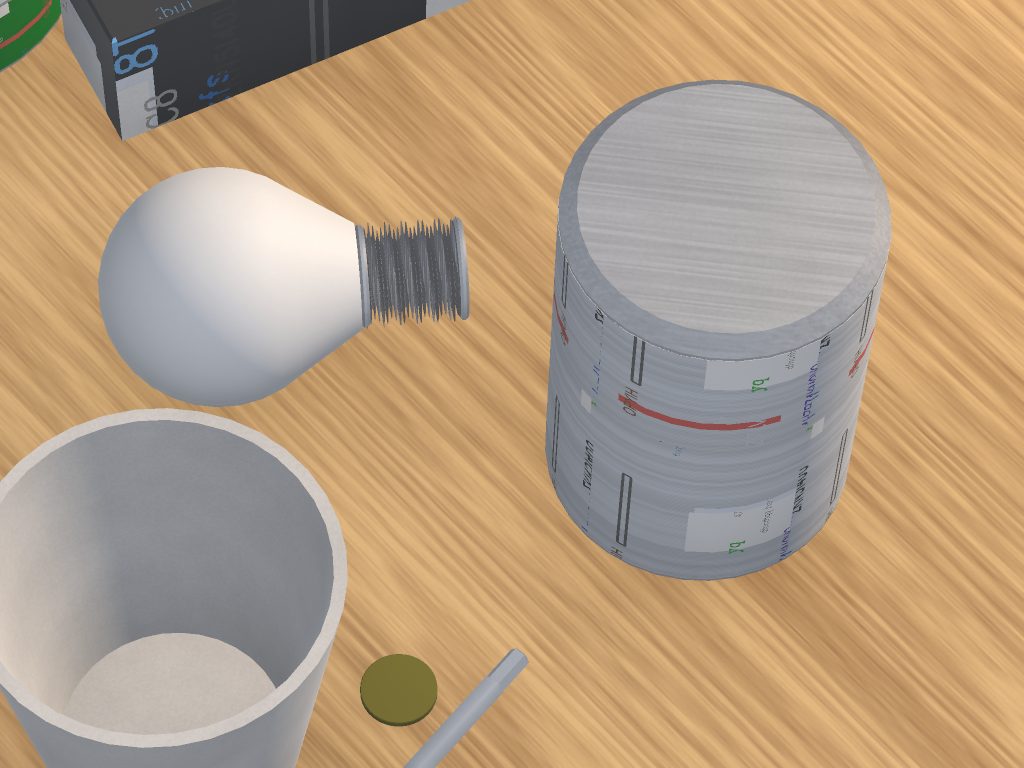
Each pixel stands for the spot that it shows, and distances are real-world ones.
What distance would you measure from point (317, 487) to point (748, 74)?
21.7cm

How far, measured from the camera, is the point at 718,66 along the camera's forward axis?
1036 millimetres

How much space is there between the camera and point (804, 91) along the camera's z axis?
1033mm

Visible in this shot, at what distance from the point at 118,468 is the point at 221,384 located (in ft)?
0.198

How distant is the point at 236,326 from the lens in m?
0.938

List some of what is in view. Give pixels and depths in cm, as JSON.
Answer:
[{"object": "cup", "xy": [166, 594], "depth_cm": 93.2}, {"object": "coin", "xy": [398, 690], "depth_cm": 94.0}]

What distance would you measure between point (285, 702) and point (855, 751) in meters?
0.155

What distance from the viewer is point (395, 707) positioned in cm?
93.7

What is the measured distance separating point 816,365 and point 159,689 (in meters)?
0.177

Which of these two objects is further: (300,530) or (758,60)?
(758,60)

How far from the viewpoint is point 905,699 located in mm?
943

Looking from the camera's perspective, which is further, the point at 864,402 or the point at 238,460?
the point at 864,402

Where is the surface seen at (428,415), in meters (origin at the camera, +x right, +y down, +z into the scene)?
(-0.020, 0.008, 0.981)

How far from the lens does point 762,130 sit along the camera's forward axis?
2.929 feet

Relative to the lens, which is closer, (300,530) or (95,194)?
(300,530)

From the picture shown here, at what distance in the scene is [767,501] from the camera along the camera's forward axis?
3.037 ft

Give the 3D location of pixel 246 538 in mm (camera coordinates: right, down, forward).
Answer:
(-60, 35, 908)

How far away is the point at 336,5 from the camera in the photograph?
40.02 inches
